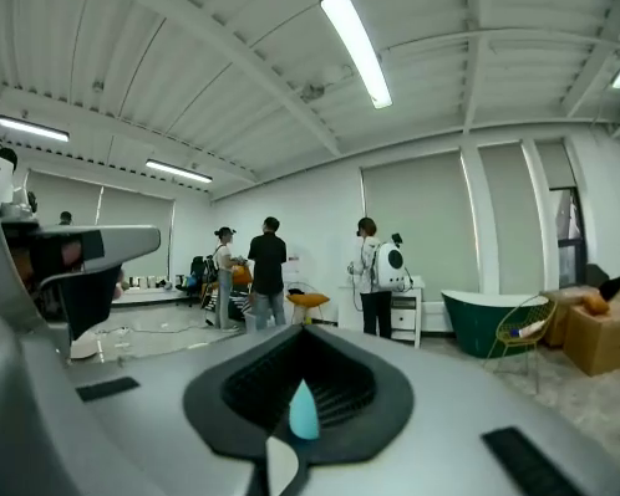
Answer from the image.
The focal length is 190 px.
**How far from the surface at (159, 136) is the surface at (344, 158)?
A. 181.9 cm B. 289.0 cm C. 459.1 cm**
B

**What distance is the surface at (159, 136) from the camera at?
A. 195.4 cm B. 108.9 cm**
A

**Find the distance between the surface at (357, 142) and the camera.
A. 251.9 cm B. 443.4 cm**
A

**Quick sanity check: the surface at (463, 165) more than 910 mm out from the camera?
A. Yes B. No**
A

